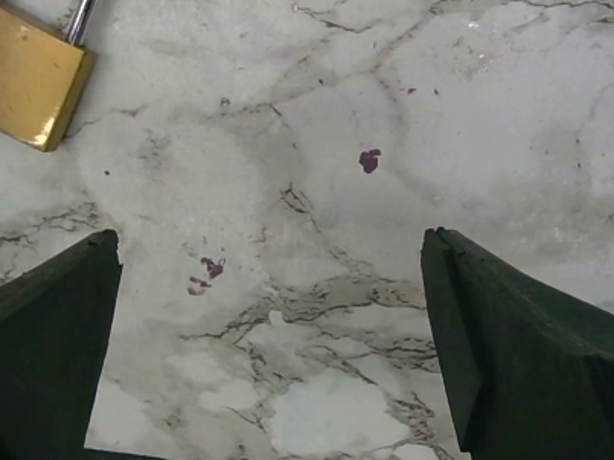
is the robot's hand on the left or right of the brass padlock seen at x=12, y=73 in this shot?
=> right
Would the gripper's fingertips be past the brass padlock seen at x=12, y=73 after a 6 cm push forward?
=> nope
